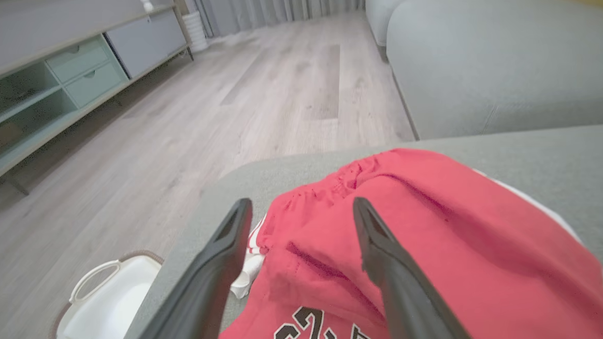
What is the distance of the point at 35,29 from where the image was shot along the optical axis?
4.910 feet

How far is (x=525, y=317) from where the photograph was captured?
112mm

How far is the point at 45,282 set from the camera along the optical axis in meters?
0.74

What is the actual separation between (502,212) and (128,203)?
1146 millimetres

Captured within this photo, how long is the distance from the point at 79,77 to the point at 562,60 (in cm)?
204.8

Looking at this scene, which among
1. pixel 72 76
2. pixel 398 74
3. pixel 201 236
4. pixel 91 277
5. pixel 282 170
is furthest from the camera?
pixel 72 76

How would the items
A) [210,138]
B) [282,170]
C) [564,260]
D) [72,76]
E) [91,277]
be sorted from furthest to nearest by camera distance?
[72,76] > [210,138] > [91,277] > [282,170] > [564,260]

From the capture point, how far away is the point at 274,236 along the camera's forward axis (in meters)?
0.20

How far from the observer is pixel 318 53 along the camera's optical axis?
1976 millimetres

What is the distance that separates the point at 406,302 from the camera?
6.3 centimetres

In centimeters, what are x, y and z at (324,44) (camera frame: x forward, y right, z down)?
(212.4, 18.4, -101.9)

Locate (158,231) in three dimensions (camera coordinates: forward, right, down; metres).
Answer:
(0.837, -0.484, 0.209)

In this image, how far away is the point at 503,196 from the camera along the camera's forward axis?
15.6 centimetres

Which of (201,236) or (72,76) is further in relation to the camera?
(72,76)

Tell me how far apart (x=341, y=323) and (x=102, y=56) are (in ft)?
6.85

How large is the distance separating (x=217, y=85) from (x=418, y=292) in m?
1.96

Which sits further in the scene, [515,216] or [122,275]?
[122,275]

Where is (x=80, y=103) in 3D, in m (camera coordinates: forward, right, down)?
(1.439, -1.273, -0.380)

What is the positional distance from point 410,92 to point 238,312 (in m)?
0.86

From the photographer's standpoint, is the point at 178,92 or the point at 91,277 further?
the point at 178,92

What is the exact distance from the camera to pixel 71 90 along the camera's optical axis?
1.39 metres

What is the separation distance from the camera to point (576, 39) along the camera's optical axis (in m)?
0.52

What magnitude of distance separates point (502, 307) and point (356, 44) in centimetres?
212.0
